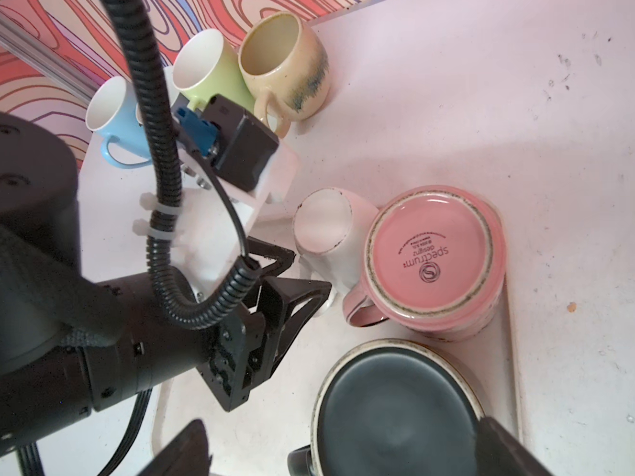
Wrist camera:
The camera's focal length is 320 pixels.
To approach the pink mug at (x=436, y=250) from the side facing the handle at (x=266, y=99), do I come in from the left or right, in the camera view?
Left.

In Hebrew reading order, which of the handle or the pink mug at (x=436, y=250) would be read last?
The handle.

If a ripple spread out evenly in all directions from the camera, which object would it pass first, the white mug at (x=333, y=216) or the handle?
The white mug.

